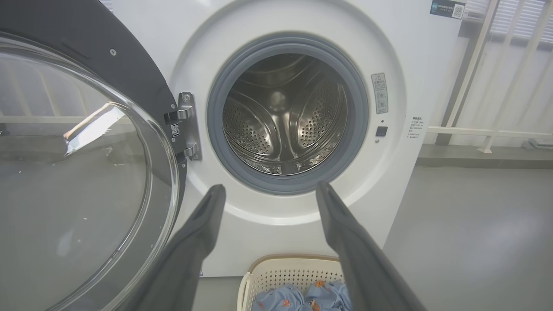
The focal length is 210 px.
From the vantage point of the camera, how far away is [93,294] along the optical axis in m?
0.265

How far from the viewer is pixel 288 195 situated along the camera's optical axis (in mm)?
523

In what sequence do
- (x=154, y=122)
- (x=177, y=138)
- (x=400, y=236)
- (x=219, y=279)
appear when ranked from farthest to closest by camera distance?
1. (x=400, y=236)
2. (x=219, y=279)
3. (x=177, y=138)
4. (x=154, y=122)

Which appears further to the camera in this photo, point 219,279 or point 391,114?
point 219,279

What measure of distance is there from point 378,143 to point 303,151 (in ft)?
0.536

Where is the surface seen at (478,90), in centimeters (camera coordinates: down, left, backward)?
(-33.4, -112.4, -113.3)

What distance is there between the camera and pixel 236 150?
0.457 m

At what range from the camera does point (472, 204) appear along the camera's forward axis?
927 millimetres

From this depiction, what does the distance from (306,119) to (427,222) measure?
744 millimetres

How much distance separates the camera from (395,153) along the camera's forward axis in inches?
17.99

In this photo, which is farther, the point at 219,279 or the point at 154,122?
the point at 219,279

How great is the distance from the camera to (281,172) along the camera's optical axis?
1.675ft

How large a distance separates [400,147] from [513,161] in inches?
42.64

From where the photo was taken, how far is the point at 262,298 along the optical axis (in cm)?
49.8

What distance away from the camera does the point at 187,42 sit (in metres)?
0.351

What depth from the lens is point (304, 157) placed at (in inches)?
19.70

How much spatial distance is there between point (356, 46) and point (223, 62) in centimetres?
23.8

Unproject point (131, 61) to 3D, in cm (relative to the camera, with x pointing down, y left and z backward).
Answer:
(-11.9, 19.2, -27.8)

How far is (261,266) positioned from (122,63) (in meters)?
0.503

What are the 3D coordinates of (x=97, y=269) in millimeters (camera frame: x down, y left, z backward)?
(165, 246, -284)

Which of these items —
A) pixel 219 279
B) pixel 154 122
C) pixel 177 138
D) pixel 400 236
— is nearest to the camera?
pixel 154 122

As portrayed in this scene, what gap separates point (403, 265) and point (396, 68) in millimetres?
597

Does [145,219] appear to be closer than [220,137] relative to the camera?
Yes
